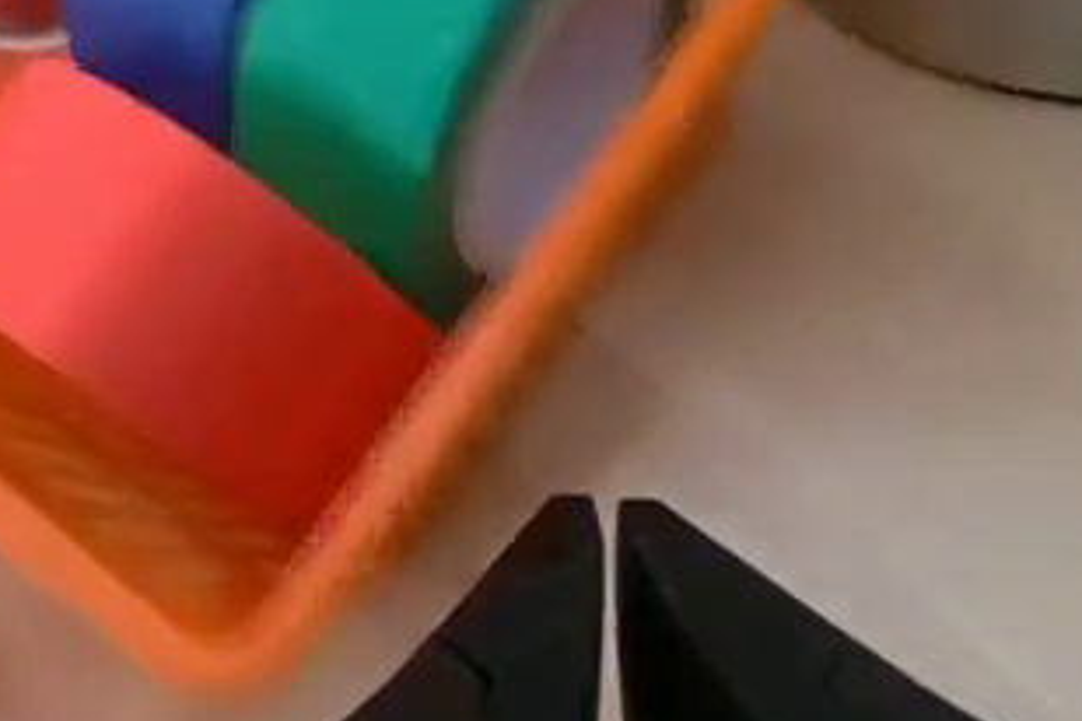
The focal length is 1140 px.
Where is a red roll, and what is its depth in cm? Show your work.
Pixel: (89, 225)
Edges: (91, 391), (248, 181)
Size in the image = √((248 − 91)² + (391 − 181)²) = 262 px
Real size ≈ 2.4 cm
Distance from the camera = focal length × real size ÷ size in the image = 1140 × 2.4 ÷ 262 = 10.4 cm
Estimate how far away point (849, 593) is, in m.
0.14
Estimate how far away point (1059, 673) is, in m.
0.14
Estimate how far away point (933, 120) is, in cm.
16.1
